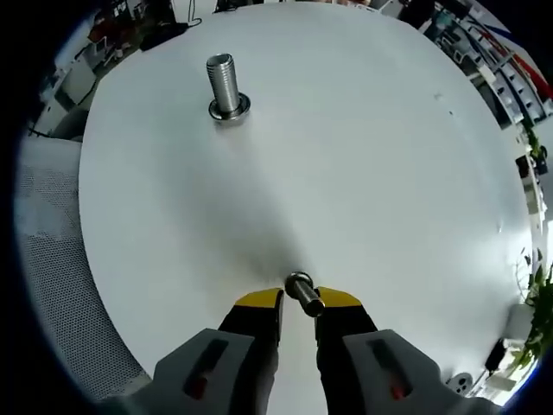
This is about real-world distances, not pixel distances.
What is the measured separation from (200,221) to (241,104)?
0.344 ft

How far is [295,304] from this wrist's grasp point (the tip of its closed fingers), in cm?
2.1

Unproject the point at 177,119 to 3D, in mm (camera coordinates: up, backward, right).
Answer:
(91, -146, -115)

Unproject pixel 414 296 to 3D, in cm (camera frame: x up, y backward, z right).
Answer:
(-9.0, -14.0, 12.9)

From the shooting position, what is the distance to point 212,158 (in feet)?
0.467

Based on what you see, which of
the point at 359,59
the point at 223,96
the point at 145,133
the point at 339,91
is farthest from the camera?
the point at 359,59

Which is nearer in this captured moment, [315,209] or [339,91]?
[315,209]

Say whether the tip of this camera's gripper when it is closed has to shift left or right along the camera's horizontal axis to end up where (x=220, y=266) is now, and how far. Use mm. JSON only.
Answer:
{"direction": "left", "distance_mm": 64}

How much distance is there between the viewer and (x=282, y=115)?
15.7cm

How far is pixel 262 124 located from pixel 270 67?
9.5 cm

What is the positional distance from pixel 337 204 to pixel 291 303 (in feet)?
0.289

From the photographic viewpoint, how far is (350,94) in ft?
0.573

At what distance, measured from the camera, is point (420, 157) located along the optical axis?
17.1 cm

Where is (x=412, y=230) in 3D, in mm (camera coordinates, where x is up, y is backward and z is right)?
(-22, -152, 123)

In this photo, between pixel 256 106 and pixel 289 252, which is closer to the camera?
pixel 289 252

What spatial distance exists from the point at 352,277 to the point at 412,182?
11.9 cm

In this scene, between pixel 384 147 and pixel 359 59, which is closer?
pixel 384 147

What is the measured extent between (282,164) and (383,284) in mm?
138

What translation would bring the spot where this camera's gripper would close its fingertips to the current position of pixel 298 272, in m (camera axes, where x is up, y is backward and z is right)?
(0.006, -0.005, -0.004)

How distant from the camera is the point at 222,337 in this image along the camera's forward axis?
0.053 meters

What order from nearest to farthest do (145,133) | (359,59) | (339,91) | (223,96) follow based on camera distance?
1. (223,96)
2. (145,133)
3. (339,91)
4. (359,59)

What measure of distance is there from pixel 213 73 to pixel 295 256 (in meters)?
0.148

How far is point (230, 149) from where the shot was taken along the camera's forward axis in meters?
0.146

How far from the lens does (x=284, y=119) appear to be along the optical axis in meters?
0.157

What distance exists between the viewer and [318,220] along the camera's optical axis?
0.142 metres

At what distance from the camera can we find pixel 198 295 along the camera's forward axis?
0.396 ft

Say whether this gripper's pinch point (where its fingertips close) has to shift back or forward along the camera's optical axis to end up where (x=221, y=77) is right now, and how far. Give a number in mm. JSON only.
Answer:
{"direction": "back", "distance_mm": 30}
